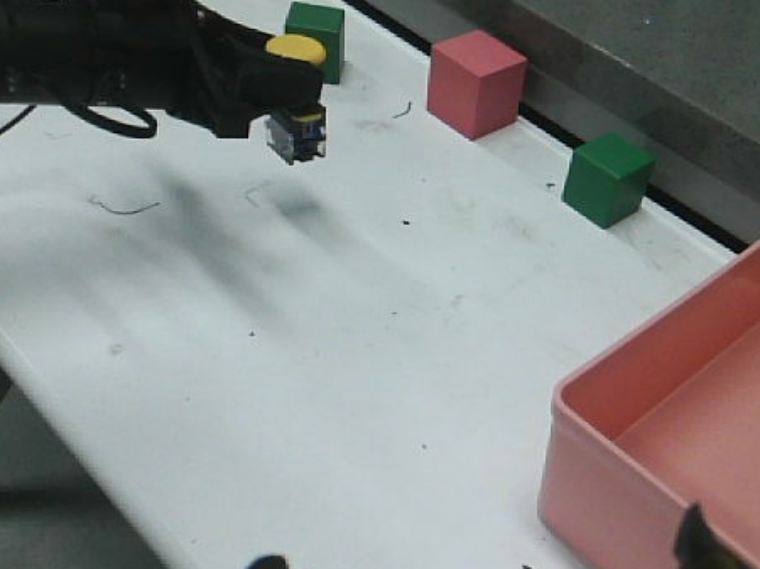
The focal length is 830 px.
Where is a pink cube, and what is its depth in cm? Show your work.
Location: (475, 73)
Edge pixels: (466, 136), (483, 33)
Size in the image = √((483 − 466)² + (136 − 33)²) = 104 px
Real size ≈ 9.0 cm
Distance from the camera = focal length × real size / size in the image = 830 × 9.0 / 104 = 71.8 cm
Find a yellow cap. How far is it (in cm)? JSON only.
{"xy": [287, 46], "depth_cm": 54.1}
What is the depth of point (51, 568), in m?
1.187
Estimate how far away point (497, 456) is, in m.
0.502
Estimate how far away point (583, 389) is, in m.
0.429
